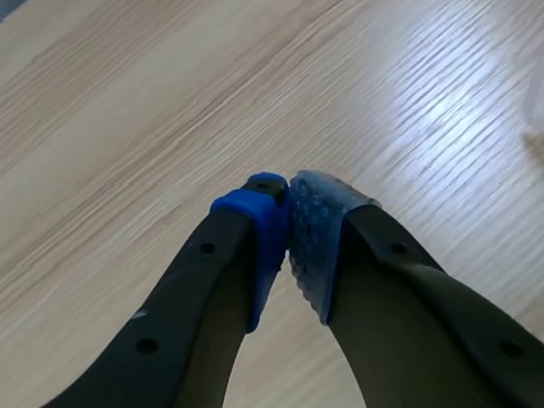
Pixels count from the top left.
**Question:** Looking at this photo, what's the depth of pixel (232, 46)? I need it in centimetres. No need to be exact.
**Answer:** It's 30 cm away.

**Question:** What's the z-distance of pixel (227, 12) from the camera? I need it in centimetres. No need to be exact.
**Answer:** Roughly 31 cm from the viewpoint.

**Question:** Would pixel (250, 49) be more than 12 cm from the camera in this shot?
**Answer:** yes

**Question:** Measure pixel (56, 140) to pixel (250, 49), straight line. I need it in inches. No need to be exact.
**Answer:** Around 5 in.

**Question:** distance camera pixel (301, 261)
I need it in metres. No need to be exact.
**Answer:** Around 0.11 m.

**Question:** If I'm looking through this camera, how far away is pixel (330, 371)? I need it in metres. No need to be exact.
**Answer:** It's about 0.21 m away.

